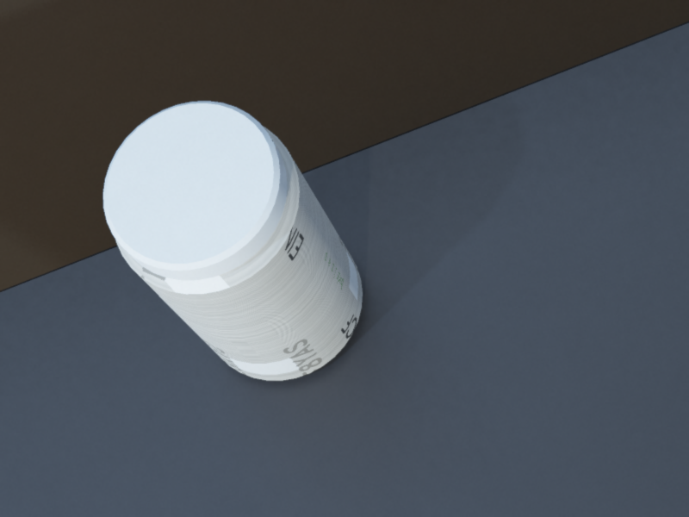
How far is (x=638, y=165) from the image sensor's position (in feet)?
2.269

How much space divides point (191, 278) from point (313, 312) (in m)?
0.081

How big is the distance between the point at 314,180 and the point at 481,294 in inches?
4.12

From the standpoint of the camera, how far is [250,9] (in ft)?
3.775

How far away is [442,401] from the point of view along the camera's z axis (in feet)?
2.202

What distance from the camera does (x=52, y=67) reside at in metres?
1.140

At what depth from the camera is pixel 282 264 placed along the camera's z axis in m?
0.587

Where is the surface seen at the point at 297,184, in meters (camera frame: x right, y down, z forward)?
(-0.019, -0.029, 0.585)

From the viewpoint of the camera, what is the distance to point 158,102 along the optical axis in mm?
1229

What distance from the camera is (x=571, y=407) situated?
65.7cm

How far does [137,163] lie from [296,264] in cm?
7.6

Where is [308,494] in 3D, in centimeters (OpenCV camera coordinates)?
(-1.6, 10.7, 66.9)

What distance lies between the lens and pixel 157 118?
588mm

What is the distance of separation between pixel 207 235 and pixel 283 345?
0.321ft

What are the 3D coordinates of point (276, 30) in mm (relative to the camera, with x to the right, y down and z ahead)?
(-55, -184, 1187)

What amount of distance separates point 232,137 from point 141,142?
0.038m

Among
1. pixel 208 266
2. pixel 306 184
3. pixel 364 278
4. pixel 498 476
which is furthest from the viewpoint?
pixel 364 278

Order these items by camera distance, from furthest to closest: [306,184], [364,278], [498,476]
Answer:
[364,278] > [498,476] > [306,184]

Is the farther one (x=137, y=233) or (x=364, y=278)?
(x=364, y=278)

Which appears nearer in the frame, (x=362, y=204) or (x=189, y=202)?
(x=189, y=202)

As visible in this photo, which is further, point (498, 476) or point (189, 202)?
point (498, 476)

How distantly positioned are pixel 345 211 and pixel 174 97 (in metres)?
0.543

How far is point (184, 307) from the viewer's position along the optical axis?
0.599 meters
